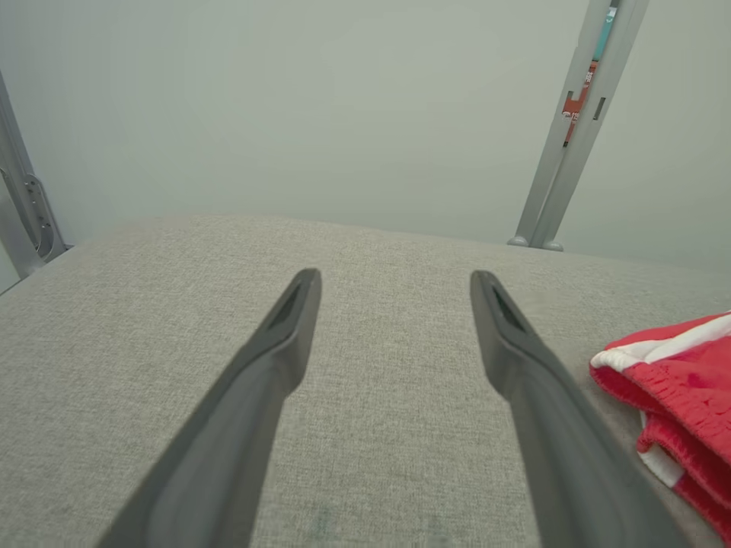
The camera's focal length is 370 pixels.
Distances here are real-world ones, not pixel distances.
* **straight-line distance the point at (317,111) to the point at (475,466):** 58 centimetres
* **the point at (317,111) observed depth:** 62 centimetres
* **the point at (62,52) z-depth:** 61 centimetres
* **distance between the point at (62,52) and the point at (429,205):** 68 centimetres
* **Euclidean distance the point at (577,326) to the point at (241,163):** 61 centimetres
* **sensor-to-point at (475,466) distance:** 18 centimetres
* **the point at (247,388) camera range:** 7 centimetres
